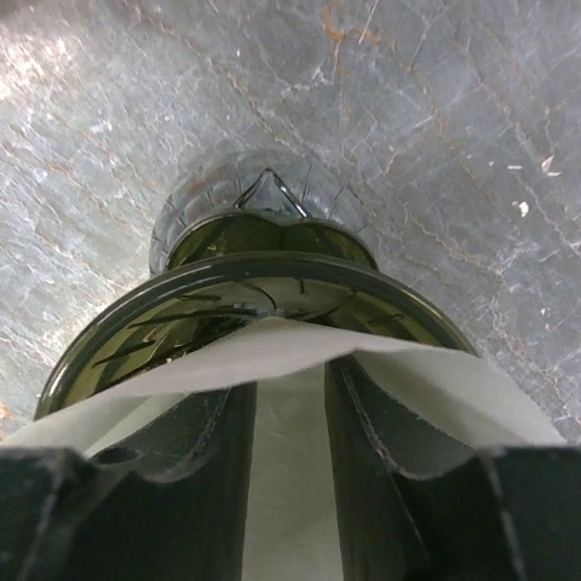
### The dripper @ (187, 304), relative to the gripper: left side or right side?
Left.

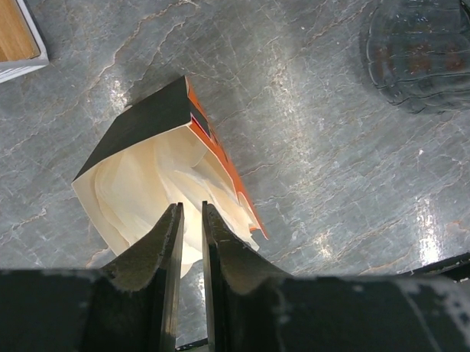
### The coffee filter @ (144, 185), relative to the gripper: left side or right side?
Left.

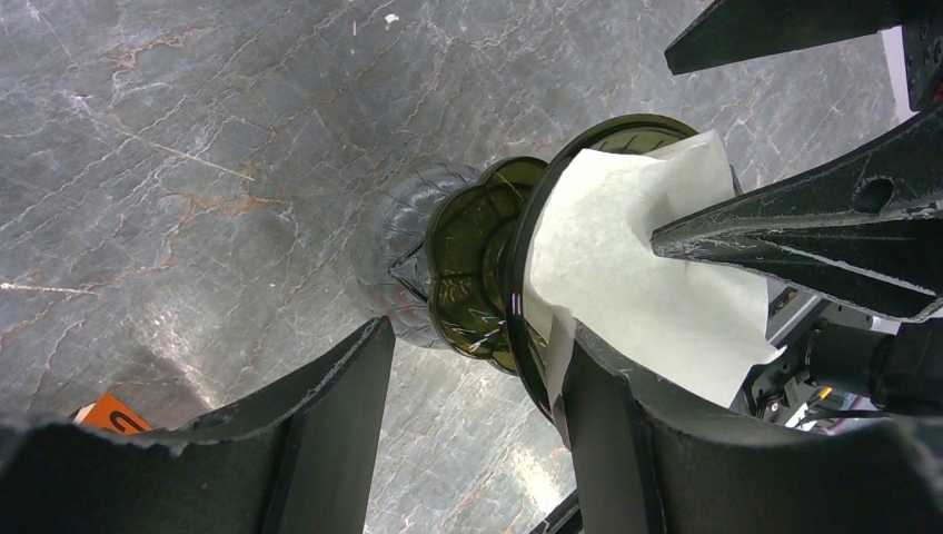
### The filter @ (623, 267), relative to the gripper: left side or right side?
Right.

